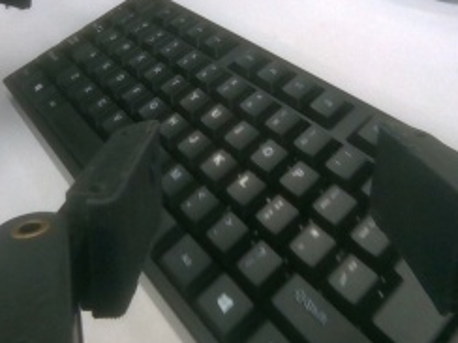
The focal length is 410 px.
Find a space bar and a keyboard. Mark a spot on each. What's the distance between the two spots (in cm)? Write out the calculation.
Space bar: pixel (308, 313), depth ≈ 14.1 cm
Keyboard: pixel (276, 268), depth ≈ 15.3 cm
Gap in the image plane ≈ 1.5 cm
Depth gap = 15.3 - 14.1 = 1.2 cm
Straight-line distance = √(gap in the image plane² + depth gap²) = √(1.5² + 1.2²) = 1.9 cm
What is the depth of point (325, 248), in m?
0.15
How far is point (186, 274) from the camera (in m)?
0.16
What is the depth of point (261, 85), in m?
0.22
